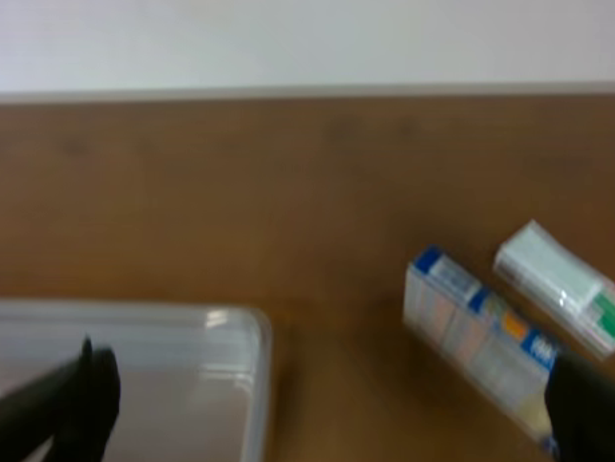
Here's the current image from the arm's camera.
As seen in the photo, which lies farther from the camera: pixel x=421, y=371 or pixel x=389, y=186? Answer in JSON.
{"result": "pixel x=389, y=186"}

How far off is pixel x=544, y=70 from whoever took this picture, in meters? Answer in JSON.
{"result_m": 0.546}

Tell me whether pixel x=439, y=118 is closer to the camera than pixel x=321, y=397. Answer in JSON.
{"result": false}

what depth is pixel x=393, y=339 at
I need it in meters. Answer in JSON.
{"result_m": 0.379}

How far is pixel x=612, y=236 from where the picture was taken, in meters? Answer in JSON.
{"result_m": 0.427}

